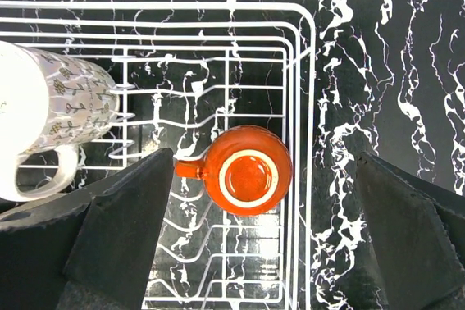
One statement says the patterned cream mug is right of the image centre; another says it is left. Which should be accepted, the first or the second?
The second.
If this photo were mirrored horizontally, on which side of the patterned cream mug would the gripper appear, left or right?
Left.
